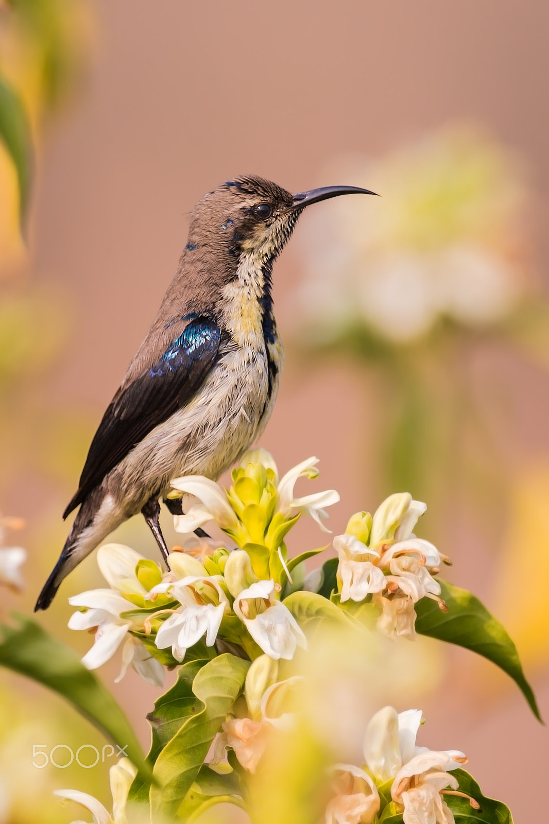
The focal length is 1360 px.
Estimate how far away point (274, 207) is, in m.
0.27
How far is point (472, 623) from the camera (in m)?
0.21
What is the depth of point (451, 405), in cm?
30.6
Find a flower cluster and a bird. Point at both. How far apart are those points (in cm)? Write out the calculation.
Flower cluster: at (204, 579), depth: about 19.7 cm
Bird: at (193, 369), depth: about 25.6 cm
Difference across the image: about 3.2 cm
Depth difference = 25.6 - 19.7 = 5.9 cm
Straight-line distance = sqrt(difference across the image^2 + depth difference^2) = sqrt(3.2^2 + 5.9^2) = 6.7 cm
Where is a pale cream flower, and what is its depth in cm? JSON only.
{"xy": [418, 241], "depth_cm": 33.1}
